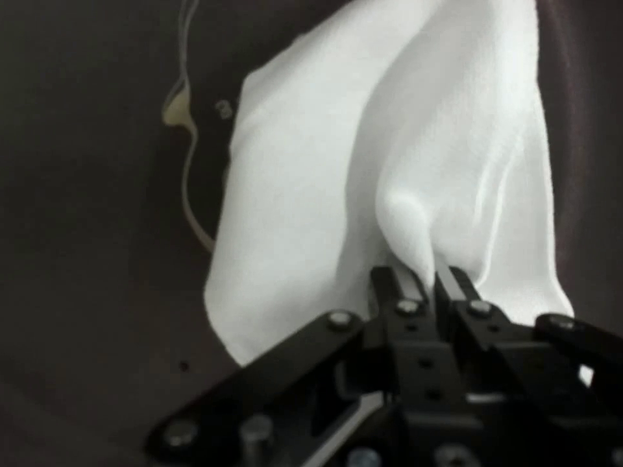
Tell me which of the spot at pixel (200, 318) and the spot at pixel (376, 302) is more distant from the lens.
The spot at pixel (200, 318)

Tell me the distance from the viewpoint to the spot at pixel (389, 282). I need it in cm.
15.2 cm

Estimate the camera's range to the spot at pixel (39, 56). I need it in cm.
14.5 cm

